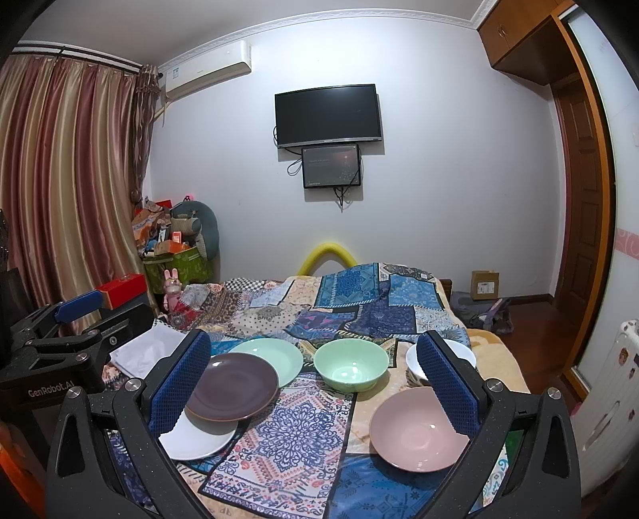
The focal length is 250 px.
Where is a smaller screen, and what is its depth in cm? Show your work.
Location: (330, 166)
Endpoints: (302, 167), (359, 165)
Size in pixels = sqrt((359 - 302)^2 + (167 - 165)^2) = 57 px
Real size: about 38.4 cm
Depth = focal length * real size / size in pixels = 250 * 38.4 / 57 = 168.4 cm
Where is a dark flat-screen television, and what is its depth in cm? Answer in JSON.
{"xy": [328, 114], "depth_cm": 147.5}
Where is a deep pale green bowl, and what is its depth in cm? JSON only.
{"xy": [350, 367], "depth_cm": 48.8}
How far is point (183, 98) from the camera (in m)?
1.684
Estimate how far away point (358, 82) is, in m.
1.419
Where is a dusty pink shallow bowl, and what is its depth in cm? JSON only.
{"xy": [415, 433], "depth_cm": 29.5}
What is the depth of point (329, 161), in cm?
157.0
